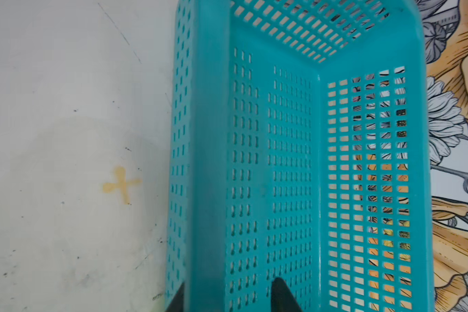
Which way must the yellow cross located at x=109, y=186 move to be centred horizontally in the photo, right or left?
right
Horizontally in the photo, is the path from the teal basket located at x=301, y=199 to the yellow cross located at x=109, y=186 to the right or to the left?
left
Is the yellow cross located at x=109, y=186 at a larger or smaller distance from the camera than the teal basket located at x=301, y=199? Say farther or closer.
closer
